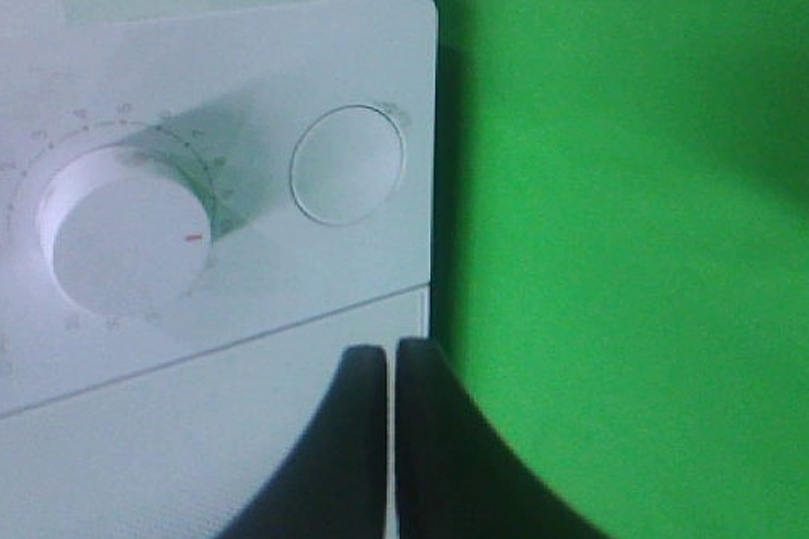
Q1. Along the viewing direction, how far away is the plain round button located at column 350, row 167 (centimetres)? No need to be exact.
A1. approx. 22 centimetres

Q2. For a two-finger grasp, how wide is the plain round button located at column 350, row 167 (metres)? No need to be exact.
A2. approx. 0.04 metres

